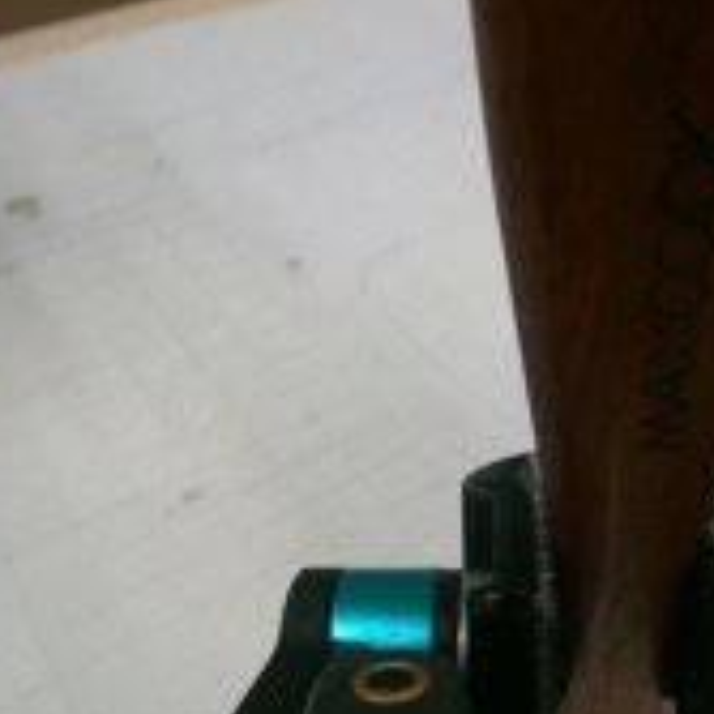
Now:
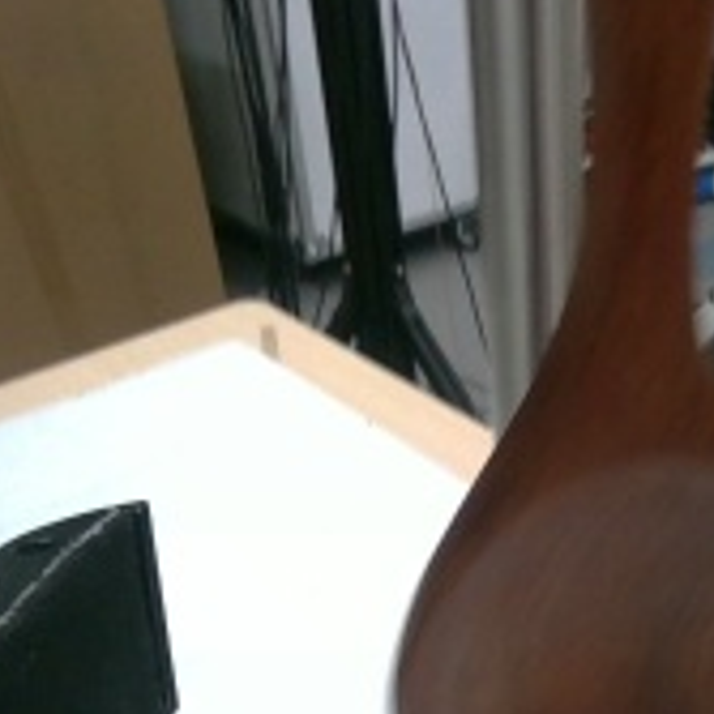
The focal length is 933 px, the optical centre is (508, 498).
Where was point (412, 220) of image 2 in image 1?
out of view
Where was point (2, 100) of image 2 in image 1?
out of view
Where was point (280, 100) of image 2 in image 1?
out of view
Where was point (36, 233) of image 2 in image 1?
out of view
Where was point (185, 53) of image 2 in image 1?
out of view
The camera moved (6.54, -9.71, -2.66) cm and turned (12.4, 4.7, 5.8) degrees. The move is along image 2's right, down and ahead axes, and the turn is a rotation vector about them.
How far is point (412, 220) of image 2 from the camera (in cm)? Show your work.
Match in image 1: out of view, so can't triangulate
Estimated depth ≈ 251.5 cm
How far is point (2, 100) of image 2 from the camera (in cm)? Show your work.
Match in image 1: out of view, so can't triangulate
Estimated depth ≈ 175.0 cm
